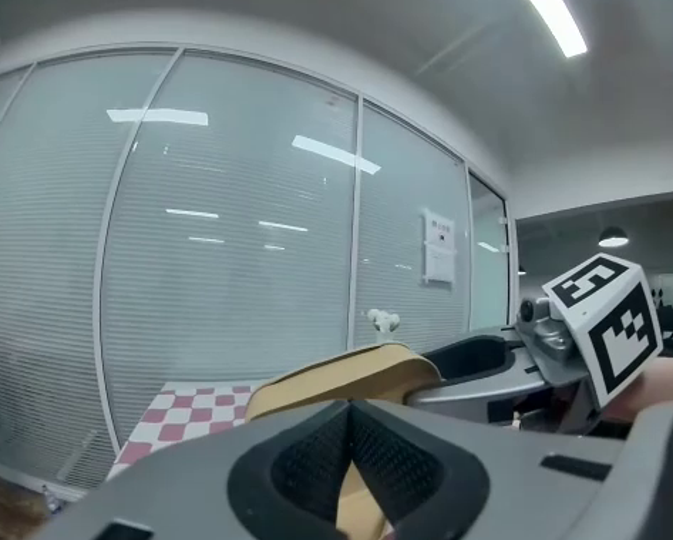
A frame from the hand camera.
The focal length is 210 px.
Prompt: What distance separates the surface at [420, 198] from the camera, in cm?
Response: 132.8

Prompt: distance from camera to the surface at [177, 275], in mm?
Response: 727

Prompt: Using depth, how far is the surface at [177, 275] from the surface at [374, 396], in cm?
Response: 87.9

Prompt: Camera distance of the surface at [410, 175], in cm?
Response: 130.7

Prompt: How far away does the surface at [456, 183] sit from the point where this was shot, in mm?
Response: 1542

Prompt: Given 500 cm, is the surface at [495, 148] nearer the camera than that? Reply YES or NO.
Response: YES.

